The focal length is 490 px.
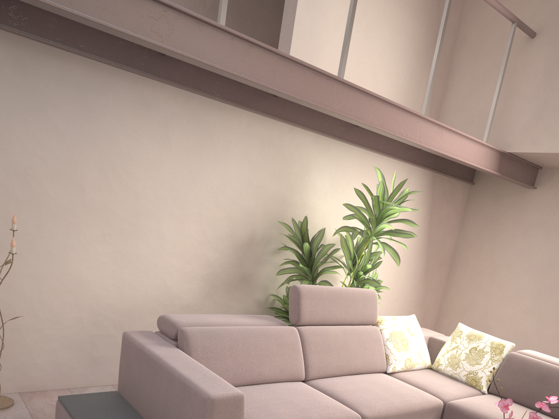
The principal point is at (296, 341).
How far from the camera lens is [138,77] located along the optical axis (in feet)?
9.94

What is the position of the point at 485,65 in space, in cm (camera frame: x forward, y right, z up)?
(455, 174, 255)

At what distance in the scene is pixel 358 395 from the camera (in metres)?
2.98

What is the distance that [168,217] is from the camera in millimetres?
3410

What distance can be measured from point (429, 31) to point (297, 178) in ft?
6.64

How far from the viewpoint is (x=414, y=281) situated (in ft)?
17.5

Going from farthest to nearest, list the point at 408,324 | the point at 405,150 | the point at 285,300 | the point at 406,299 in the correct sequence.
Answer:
the point at 406,299
the point at 405,150
the point at 285,300
the point at 408,324

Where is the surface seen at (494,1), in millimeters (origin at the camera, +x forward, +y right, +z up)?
(3758, 1504, 2582)

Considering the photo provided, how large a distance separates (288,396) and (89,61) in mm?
2238

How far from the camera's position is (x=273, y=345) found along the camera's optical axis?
2.96 m

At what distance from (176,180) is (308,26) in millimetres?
1623

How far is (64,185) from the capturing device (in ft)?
9.68

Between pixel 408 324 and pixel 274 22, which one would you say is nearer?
pixel 408 324

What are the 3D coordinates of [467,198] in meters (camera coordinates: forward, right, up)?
(5.47, 1.89, 1.58)

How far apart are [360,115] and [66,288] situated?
87.4 inches

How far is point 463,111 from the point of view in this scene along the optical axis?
4738 mm

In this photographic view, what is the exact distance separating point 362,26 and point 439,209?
6.33 ft

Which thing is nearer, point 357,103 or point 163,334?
point 163,334

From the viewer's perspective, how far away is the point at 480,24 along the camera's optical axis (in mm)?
4586

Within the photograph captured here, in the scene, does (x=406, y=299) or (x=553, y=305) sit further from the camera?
(x=406, y=299)

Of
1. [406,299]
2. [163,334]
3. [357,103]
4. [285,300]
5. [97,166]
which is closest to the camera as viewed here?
[163,334]

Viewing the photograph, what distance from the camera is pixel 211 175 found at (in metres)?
3.52

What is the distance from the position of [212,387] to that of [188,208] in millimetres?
1792
